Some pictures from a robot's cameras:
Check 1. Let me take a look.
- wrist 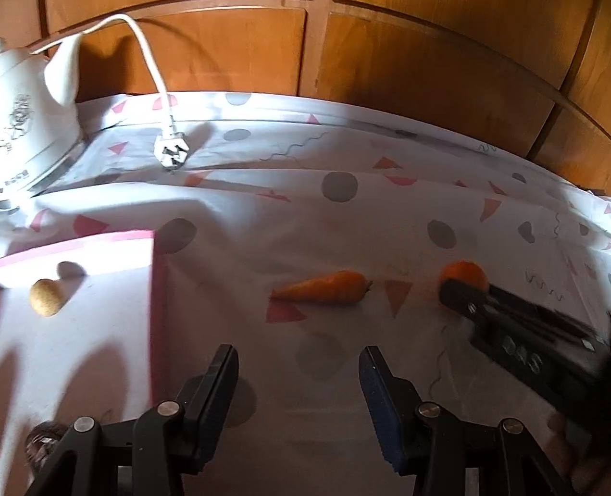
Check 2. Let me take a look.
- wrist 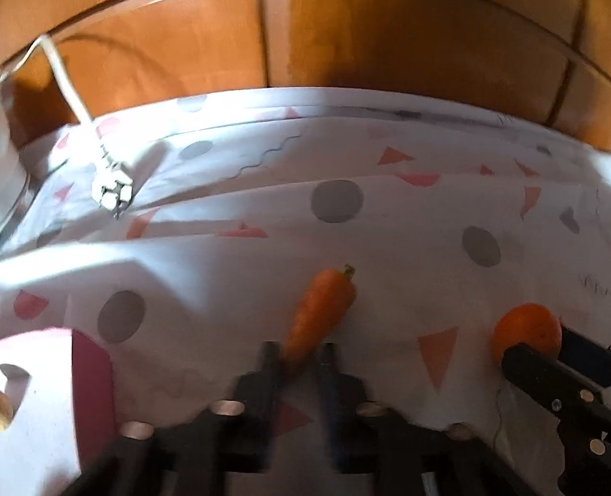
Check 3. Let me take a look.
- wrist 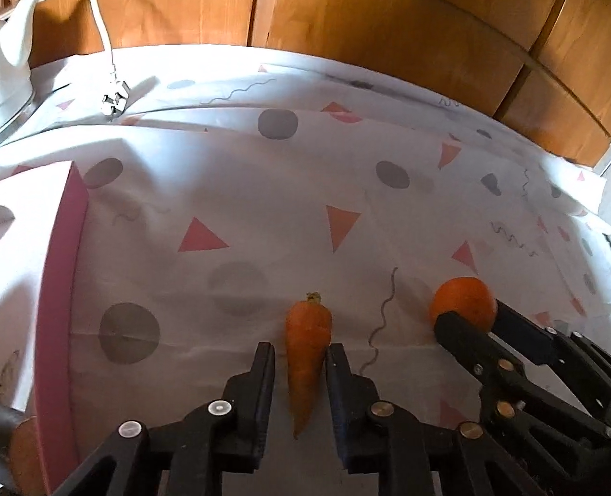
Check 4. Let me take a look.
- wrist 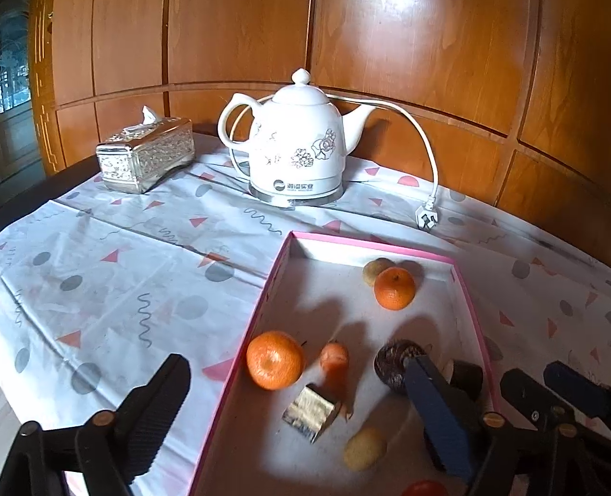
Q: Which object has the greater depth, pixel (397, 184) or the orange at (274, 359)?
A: Pixel (397, 184)
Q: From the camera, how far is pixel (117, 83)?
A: 64.0 centimeters
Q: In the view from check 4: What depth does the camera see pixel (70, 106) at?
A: 76.1 centimeters
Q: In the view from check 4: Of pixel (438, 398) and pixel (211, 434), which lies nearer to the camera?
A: Pixel (438, 398)
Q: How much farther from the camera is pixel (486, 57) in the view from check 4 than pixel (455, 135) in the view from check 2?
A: 9.2 centimeters
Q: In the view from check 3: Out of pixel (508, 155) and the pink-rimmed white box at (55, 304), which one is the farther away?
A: Pixel (508, 155)
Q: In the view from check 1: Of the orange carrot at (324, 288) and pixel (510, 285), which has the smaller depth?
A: The orange carrot at (324, 288)
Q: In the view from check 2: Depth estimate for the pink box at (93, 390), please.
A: 8.8 centimeters
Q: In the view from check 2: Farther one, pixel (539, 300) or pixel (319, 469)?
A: Pixel (539, 300)
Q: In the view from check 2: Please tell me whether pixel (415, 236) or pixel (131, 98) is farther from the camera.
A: Pixel (131, 98)
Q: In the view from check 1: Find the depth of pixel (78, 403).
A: 11.1 centimeters
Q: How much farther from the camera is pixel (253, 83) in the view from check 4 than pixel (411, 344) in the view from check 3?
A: 39.4 centimeters
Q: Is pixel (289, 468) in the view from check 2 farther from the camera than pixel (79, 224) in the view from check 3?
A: Nope
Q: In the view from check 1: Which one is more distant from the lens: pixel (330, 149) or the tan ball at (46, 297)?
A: Pixel (330, 149)
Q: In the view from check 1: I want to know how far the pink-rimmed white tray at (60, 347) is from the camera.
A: 12.8 centimeters
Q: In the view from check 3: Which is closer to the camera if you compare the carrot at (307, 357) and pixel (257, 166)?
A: The carrot at (307, 357)
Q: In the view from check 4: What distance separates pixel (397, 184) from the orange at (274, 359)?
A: 39.5 centimeters
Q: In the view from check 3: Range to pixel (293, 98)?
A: 26.5 centimeters
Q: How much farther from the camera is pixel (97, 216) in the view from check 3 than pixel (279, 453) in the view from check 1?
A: 2.2 centimeters
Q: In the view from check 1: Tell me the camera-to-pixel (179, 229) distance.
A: 19.8 centimeters
